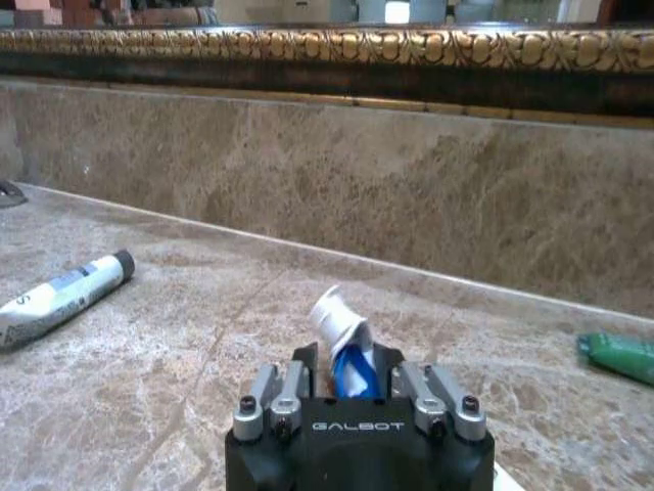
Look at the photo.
For the spot at pixel column 225, row 49 and the spot at pixel column 59, row 458, how much farther from the camera is the first? approx. 192 mm
How far away from the viewer does the spot at pixel column 492, row 164 sit? approx. 314 mm
Please tell me the depth of the spot at pixel column 273, row 284 as seen from the camera. approx. 324 mm
Estimate the camera's range to the spot at pixel column 565, row 285. approx. 317 mm
Checking: how far is the spot at pixel column 628, row 153 from my camera right now? approx. 279 mm
Please report the distance between the lens and the spot at pixel column 244, row 293. approx. 309 mm
